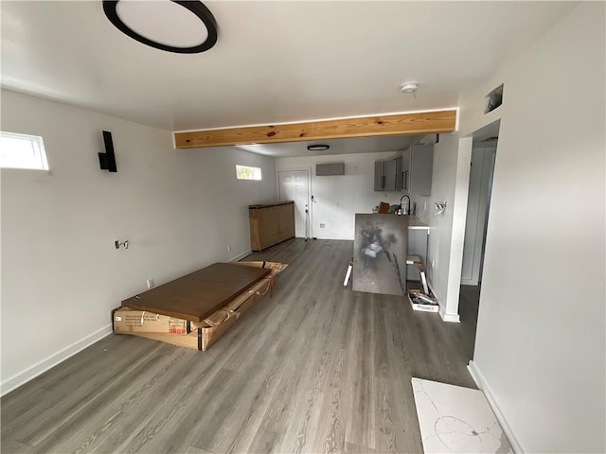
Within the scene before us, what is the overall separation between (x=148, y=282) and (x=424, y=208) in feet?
13.4

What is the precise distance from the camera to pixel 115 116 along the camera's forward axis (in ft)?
8.04

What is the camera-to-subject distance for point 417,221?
3.58m

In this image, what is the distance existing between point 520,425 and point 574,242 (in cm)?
108

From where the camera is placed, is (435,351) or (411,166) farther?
(411,166)

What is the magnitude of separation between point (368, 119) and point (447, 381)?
2510mm

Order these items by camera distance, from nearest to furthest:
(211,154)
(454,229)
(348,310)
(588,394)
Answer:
1. (588,394)
2. (454,229)
3. (348,310)
4. (211,154)

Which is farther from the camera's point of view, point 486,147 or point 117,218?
point 486,147

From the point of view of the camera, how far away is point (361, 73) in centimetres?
154

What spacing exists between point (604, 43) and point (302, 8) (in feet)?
3.73

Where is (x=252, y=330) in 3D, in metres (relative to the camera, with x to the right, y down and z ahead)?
(-0.55, 1.13, 2.49)

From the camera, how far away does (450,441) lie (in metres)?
1.35

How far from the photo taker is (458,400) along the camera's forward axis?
1.61 m

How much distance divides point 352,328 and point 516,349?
141cm

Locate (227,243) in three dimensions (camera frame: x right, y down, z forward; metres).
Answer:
(-1.50, 0.33, 4.54)

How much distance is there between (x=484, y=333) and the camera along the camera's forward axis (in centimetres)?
170

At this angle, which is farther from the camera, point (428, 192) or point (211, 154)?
point (211, 154)

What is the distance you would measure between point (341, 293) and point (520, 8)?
3034mm

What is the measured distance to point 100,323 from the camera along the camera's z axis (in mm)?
2375

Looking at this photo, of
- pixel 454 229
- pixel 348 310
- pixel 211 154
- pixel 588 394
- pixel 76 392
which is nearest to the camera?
pixel 588 394

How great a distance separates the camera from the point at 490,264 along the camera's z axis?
1605 mm

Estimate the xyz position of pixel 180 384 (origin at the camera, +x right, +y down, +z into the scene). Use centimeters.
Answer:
(-97, 125, 181)

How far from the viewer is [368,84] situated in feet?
5.60
